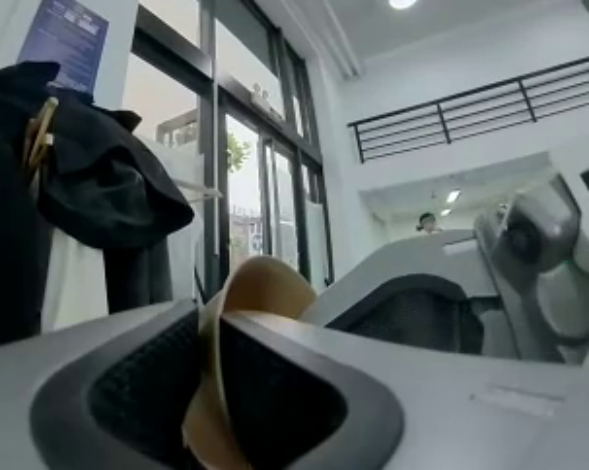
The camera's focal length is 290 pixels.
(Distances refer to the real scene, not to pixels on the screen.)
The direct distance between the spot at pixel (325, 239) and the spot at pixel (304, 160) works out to 1.20 m.
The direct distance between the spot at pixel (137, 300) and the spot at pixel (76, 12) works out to 1.11 m.
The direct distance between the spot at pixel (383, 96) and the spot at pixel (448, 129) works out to 1.38 m.
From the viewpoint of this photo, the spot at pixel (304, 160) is 4.07 m away.
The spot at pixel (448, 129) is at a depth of 5.16 m.
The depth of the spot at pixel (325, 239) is 4.46 m.
